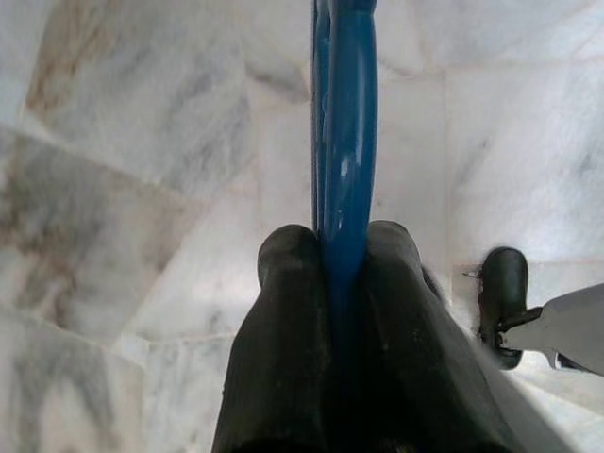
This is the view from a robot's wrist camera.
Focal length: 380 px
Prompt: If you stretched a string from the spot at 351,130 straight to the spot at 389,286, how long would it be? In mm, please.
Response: 29 millimeters.

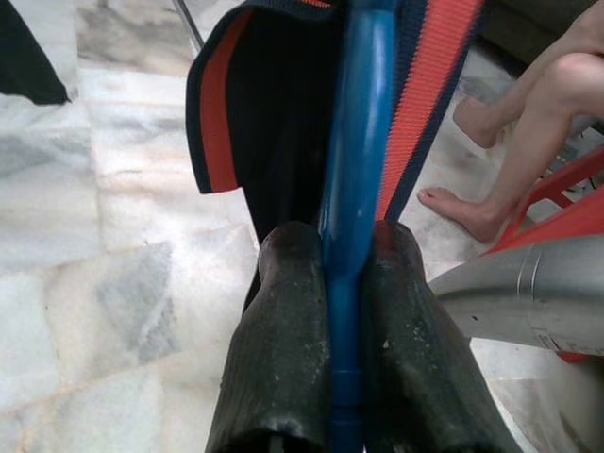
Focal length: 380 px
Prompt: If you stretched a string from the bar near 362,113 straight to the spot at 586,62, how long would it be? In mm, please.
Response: 954 millimeters.

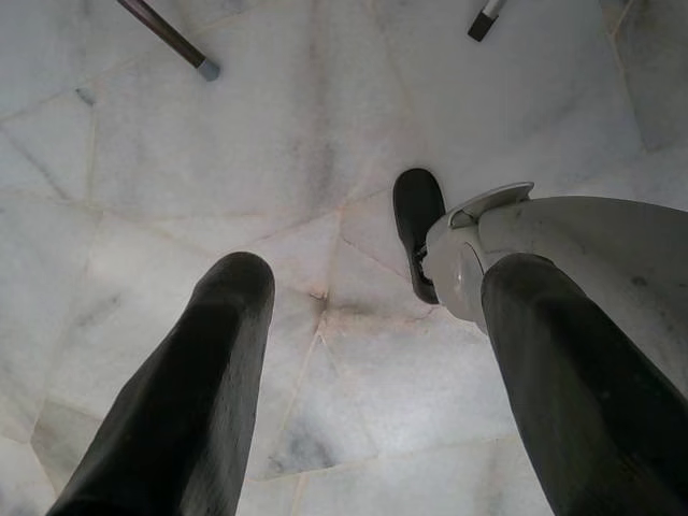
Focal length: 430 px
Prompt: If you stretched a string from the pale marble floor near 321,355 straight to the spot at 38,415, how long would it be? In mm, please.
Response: 466 millimeters.

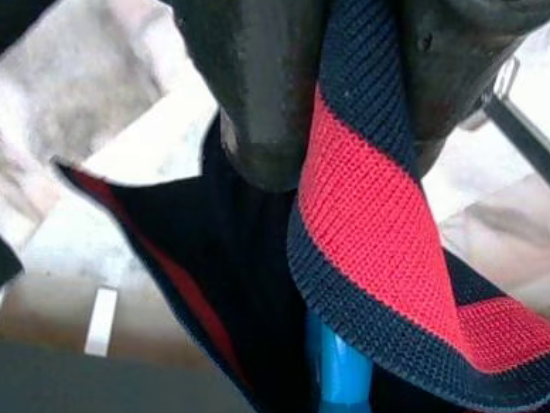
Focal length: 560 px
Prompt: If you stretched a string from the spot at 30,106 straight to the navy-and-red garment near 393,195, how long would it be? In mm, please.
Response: 903 millimeters.

